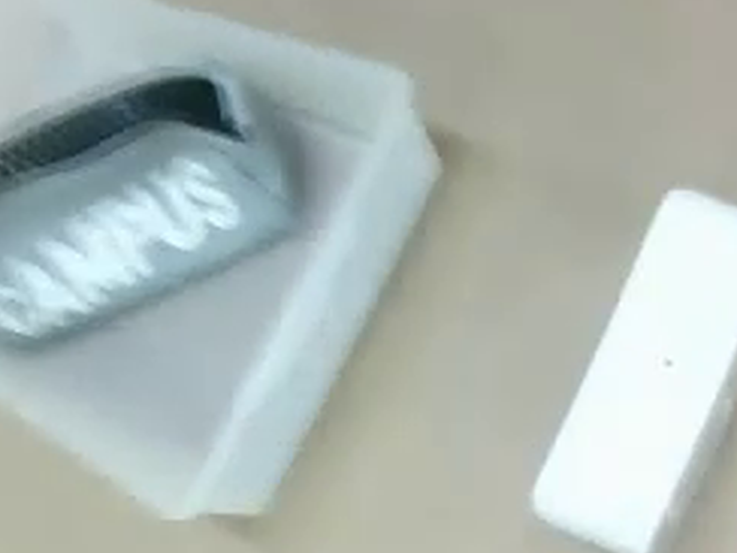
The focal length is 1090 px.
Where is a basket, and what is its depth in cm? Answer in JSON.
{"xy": [252, 406], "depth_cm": 45.7}
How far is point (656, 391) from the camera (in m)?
0.369
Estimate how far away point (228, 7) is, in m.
0.625
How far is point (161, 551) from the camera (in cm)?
53.3
